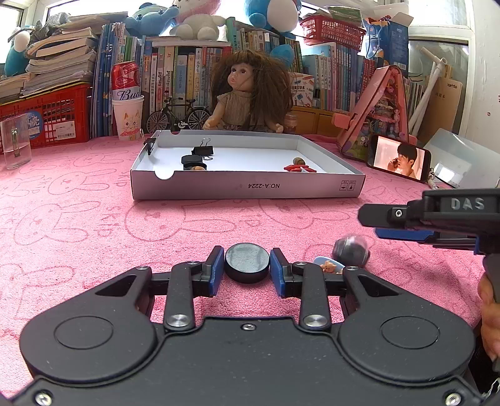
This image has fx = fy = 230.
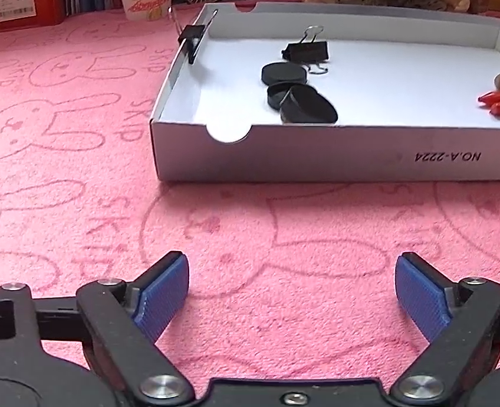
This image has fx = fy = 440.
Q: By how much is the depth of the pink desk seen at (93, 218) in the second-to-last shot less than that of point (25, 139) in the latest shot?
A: 64 mm
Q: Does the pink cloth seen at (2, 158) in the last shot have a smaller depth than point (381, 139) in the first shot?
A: yep
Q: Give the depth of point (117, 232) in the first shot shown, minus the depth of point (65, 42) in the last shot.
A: -232 mm
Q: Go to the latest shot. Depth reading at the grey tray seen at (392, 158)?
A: 208 mm
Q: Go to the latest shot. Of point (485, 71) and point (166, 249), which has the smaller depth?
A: point (166, 249)
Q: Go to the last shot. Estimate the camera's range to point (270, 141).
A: 203 mm
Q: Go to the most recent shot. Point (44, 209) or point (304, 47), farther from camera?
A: point (304, 47)
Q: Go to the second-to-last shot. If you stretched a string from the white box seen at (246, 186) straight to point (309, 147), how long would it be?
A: 243 mm
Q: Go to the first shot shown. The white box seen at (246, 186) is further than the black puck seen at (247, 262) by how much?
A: 104 mm
